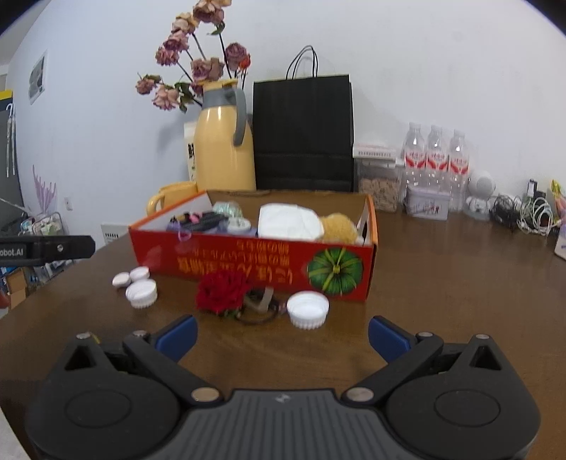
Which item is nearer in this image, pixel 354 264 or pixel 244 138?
pixel 354 264

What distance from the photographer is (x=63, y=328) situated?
9.21 inches

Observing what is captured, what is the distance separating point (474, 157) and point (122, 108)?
1295 mm

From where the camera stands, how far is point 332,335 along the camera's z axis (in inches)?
9.42

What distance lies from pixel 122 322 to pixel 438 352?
30.4cm

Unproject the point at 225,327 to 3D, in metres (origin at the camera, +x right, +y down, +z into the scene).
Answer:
(-0.058, 0.072, 0.253)

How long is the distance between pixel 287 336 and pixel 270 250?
9.2 centimetres

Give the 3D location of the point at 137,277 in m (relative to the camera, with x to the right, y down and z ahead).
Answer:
(-0.205, 0.031, 0.328)

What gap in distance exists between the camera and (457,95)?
496mm

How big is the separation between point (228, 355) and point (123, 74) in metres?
1.186

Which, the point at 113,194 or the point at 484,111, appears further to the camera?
the point at 113,194

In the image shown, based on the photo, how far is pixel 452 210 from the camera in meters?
0.605

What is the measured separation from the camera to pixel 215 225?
0.363 m

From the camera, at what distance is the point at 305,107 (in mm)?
563

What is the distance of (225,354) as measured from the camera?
0.221 meters

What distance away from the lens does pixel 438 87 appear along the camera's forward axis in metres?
0.509

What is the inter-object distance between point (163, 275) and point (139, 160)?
82.1cm

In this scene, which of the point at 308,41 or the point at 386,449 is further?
the point at 308,41

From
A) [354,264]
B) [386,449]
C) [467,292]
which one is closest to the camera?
[386,449]

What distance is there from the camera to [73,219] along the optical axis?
1256 millimetres

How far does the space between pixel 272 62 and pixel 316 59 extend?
132mm

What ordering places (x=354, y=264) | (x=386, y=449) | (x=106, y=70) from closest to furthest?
(x=386, y=449)
(x=354, y=264)
(x=106, y=70)

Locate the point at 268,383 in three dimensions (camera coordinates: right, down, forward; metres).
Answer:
(-0.012, 0.102, 0.192)
